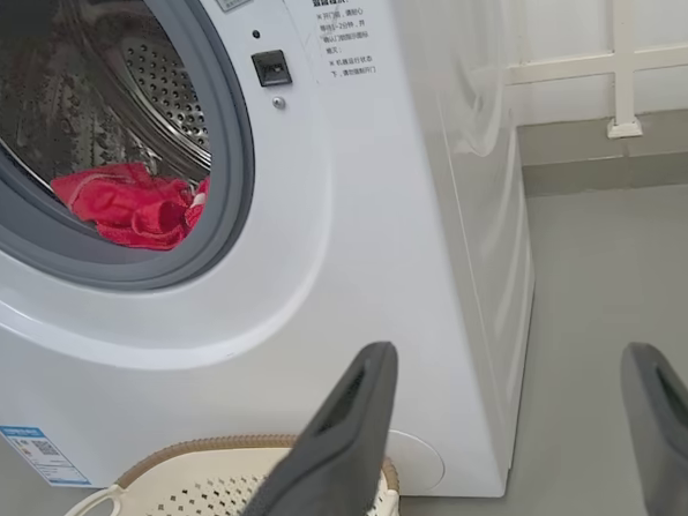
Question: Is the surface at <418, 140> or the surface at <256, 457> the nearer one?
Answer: the surface at <418, 140>

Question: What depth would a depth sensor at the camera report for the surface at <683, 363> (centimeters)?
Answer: 64.4 cm

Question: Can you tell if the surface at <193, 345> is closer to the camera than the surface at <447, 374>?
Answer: no

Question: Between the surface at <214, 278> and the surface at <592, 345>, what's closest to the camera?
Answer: the surface at <214, 278>

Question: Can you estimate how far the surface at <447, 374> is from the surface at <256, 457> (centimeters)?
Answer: 22.5 cm

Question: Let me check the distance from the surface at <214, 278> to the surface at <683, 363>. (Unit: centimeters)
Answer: 56.4 cm

